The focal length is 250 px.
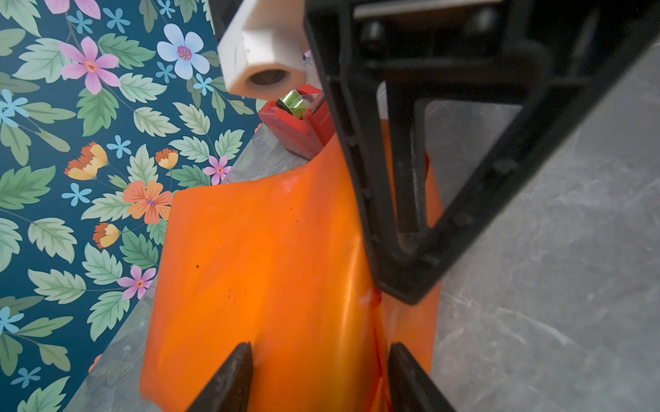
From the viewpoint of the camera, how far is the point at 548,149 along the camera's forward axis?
51 mm

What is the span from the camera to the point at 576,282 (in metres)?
0.113

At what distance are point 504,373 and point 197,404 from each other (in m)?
0.122

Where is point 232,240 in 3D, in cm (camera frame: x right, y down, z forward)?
(-6.0, 2.0, 15.1)

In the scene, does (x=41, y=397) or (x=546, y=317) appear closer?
(x=546, y=317)

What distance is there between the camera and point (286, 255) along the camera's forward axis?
4.59 inches

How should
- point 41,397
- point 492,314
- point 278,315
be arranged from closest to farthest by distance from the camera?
point 278,315, point 492,314, point 41,397

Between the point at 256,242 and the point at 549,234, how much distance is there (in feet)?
0.498

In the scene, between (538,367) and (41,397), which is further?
(41,397)

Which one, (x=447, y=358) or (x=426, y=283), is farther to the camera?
(x=447, y=358)

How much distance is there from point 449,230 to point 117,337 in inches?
20.55

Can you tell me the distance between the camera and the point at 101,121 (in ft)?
1.306

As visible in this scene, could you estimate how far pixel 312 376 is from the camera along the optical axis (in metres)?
0.079

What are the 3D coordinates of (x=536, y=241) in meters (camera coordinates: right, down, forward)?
(0.105, 0.017, 0.131)

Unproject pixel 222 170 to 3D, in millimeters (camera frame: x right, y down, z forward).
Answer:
(-224, -69, 520)

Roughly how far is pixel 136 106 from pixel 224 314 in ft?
1.521

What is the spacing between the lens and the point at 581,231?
123mm

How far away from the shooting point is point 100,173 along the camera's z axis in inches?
15.83

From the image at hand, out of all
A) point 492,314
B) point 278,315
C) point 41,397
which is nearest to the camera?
point 278,315

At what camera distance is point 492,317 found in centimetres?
12.4

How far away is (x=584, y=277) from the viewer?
0.371ft

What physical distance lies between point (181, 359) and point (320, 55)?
0.457 ft

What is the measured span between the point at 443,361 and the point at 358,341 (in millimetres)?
71
